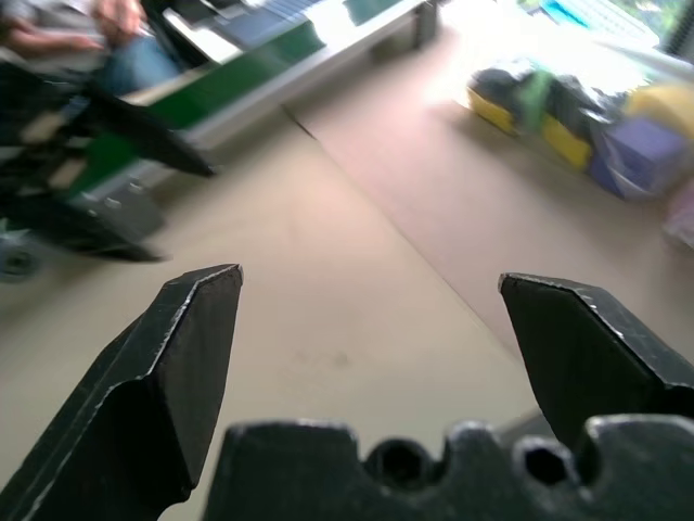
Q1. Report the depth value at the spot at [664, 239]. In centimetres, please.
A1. 36.1 cm

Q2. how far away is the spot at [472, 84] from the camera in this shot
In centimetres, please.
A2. 47.3 cm

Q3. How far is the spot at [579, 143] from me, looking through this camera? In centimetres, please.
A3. 40.6 cm

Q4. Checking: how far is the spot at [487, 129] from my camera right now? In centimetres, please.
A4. 47.8 cm

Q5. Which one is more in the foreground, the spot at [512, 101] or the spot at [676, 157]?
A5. the spot at [676, 157]

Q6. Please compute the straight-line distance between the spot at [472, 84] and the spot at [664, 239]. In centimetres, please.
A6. 24.7 cm

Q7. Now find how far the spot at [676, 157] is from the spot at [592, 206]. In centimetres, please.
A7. 7.2 cm

